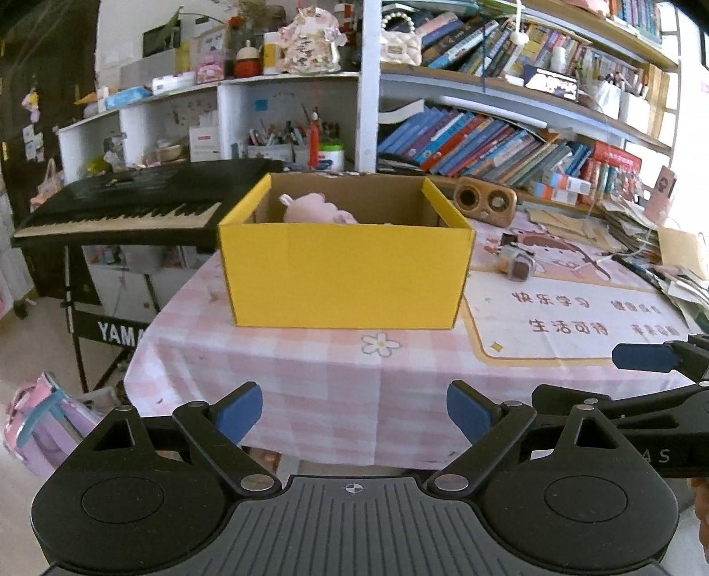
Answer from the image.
The distance from the camera to the spot at x=417, y=366 is 30.4 centimeters.
The distance from the camera to the bookshelf at x=509, y=142 is 73.6 centimeters.
The distance from the camera to the yellow box at x=346, y=274 is 30.4 centimeters.
The distance from the camera to the pink plush toy at x=317, y=209 is 42.1 centimeters.
The distance from the camera to the printed mat at x=575, y=319 is 37.5 centimeters.
The distance from the camera to the table at x=310, y=399 is 33.7 centimeters.
The segment joining the pink plush toy at x=317, y=209 and the wooden speaker at x=485, y=200 has a length of 38.2 centimeters.
Looking at the spot at x=334, y=130 and the spot at x=239, y=53, the one further back is the spot at x=334, y=130.
